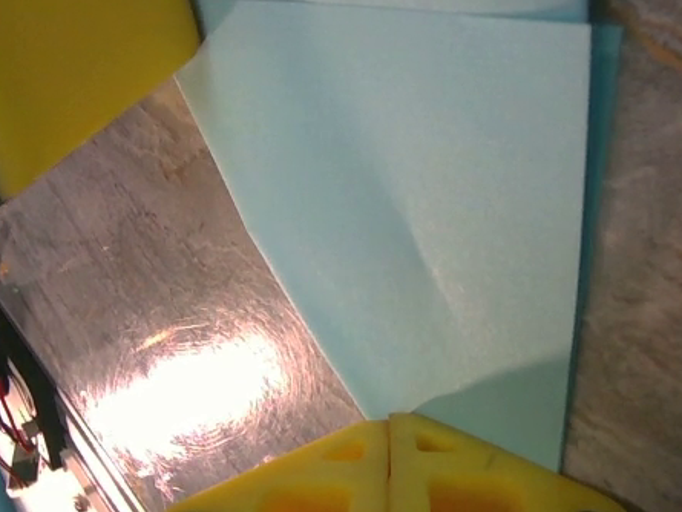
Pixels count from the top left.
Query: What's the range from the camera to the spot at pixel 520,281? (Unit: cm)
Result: 6.7 centimetres
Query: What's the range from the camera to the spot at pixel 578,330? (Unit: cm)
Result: 6.4 centimetres
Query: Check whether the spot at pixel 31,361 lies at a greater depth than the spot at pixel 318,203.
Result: Yes
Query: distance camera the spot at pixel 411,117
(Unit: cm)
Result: 7.1 centimetres
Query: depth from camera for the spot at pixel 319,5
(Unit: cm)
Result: 7.7 centimetres
